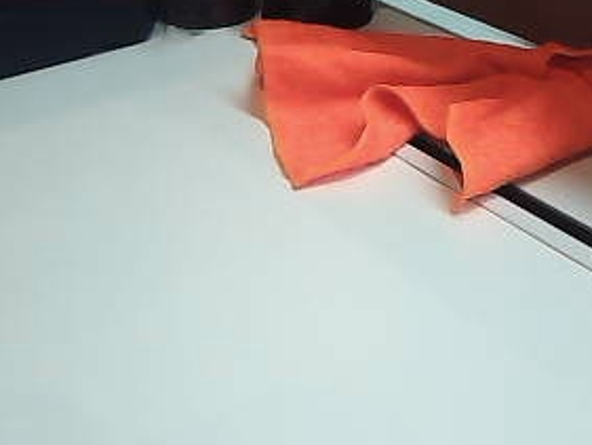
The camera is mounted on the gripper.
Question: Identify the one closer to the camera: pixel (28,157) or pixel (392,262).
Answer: pixel (392,262)

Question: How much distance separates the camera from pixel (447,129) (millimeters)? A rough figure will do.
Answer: 501 mm

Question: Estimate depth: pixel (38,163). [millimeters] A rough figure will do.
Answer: 526 mm

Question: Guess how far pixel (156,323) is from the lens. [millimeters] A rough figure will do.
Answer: 399 mm

